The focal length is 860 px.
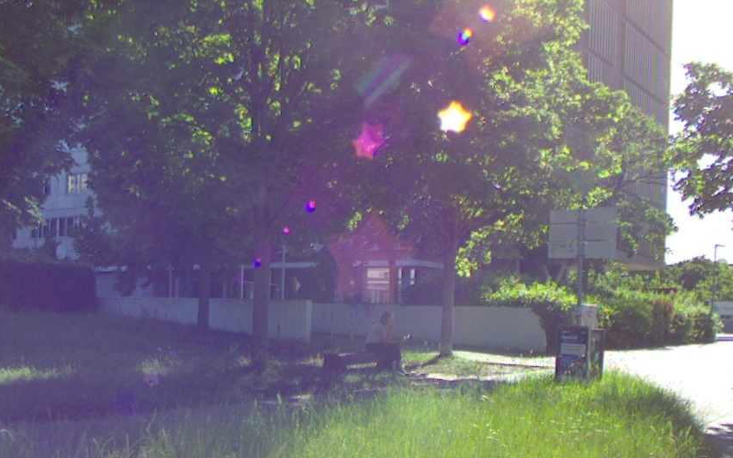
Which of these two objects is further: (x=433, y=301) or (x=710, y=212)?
(x=433, y=301)

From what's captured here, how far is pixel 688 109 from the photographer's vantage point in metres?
18.2

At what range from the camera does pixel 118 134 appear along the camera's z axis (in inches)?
505

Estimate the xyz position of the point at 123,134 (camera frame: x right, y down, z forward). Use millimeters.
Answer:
(-3672, -1409, 12785)

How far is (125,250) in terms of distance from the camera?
179 ft

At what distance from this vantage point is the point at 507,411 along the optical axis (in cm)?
794

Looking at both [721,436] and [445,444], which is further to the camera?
[721,436]

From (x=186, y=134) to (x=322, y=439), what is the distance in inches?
340

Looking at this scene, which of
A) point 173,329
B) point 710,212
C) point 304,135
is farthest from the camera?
point 173,329

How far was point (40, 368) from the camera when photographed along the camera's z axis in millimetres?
12644

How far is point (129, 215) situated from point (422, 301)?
35.7 ft

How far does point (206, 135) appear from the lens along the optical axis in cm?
1511

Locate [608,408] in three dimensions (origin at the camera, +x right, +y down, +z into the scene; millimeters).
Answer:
(2367, 1760, 9156)

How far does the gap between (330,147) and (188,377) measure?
3.78 m

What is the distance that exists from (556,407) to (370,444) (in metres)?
3.20

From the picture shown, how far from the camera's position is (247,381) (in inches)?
509

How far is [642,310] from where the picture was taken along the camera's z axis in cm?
3455

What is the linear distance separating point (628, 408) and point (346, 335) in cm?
1895

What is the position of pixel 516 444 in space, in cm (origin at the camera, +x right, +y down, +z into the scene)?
(117, 166, 714)

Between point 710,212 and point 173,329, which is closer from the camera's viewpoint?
point 710,212

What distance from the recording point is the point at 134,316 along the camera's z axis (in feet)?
90.1

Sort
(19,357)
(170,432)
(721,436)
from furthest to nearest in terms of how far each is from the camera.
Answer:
(19,357) → (721,436) → (170,432)

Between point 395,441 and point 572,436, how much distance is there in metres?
1.94
